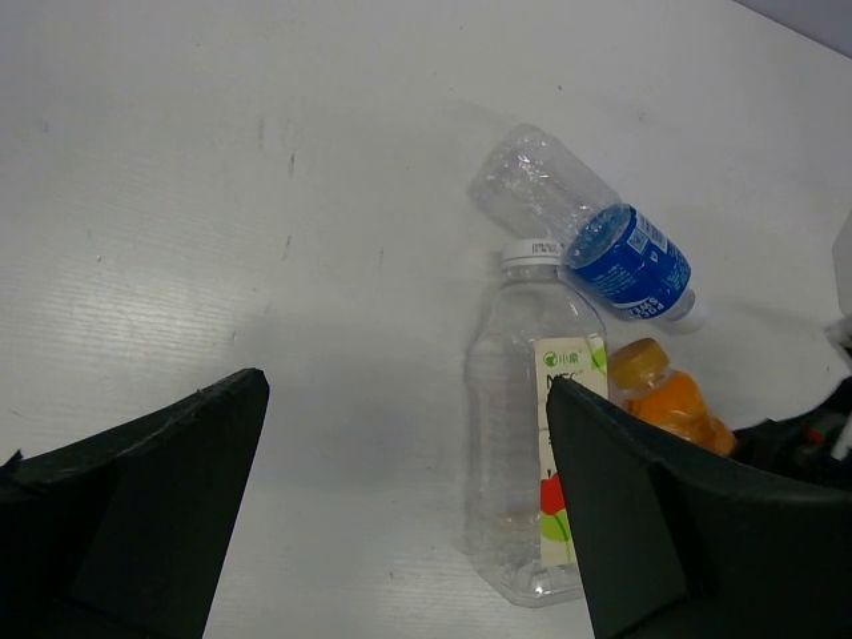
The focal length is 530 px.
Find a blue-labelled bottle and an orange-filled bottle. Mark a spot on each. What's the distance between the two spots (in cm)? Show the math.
Blue-labelled bottle: pixel (534, 187), depth ~ 35.7 cm
Orange-filled bottle: pixel (660, 396), depth ~ 35.1 cm
Offset in the image plane ~ 16.5 cm
Depth offset = 35.7 - 35.1 = 0.6 cm
Straight-line distance = sqrt(offset in the image plane**2 + depth offset**2) = sqrt(16.5**2 + 0.6**2) = 16.5 cm
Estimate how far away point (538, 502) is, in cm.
30.9
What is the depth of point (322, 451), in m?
0.345
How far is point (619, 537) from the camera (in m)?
0.097
